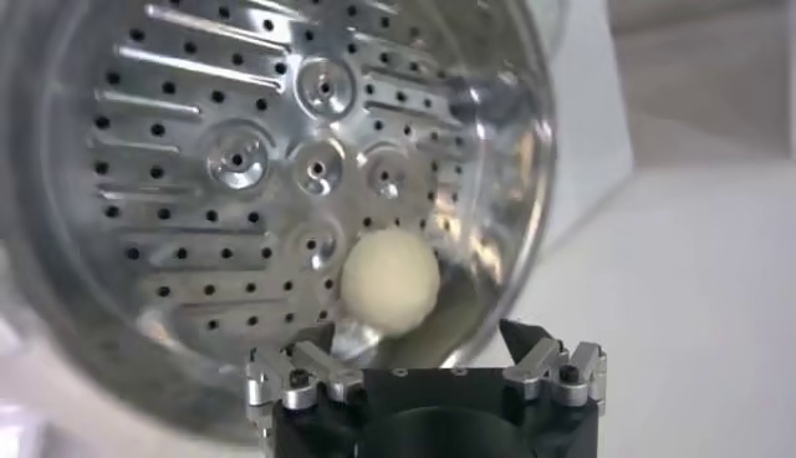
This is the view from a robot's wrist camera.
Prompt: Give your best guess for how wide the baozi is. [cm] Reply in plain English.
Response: Probably around 7.2 centimeters.

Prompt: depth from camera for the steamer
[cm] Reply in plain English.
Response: It's about 24.7 centimeters away.

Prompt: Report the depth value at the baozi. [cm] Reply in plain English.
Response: Maybe 28.4 centimeters.

